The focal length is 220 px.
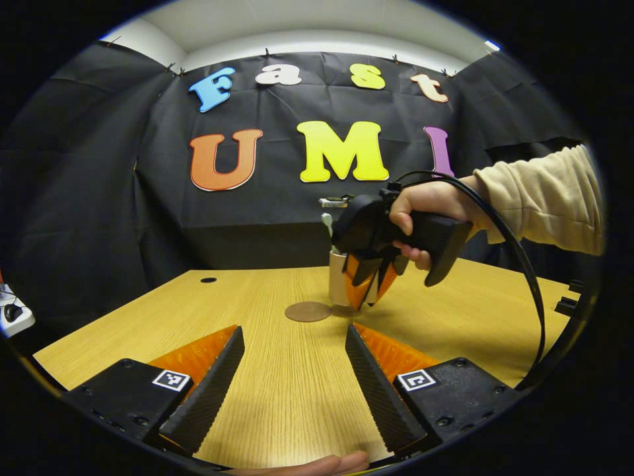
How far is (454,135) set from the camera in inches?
29.68

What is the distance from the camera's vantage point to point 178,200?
63.7 cm

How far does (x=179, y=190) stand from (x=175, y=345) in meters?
0.64

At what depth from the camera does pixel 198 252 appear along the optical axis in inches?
27.03

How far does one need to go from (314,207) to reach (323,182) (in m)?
0.11

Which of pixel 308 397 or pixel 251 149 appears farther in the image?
pixel 251 149

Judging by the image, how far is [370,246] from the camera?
255 mm

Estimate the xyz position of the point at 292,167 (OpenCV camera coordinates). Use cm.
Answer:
(-8.5, -28.9, 72.1)

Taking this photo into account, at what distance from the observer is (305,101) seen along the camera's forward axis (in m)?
0.73

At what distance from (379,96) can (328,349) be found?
1131 millimetres

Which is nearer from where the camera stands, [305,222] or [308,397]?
[308,397]

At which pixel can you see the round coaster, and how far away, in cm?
(308,312), 38.0 cm

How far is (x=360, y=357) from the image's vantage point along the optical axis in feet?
0.35

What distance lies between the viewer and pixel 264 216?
27.62 inches

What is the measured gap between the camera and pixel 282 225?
71.4 centimetres

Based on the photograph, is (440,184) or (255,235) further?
(255,235)

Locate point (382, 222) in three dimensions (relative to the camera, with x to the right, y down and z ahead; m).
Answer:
(0.077, -0.021, 0.238)

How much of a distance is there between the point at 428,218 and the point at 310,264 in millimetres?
598
